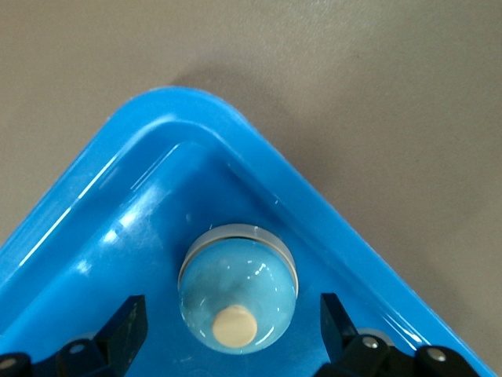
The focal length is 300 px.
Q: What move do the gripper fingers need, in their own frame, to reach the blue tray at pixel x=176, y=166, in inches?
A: 1.1 left / 2.8 up / 0.0 back
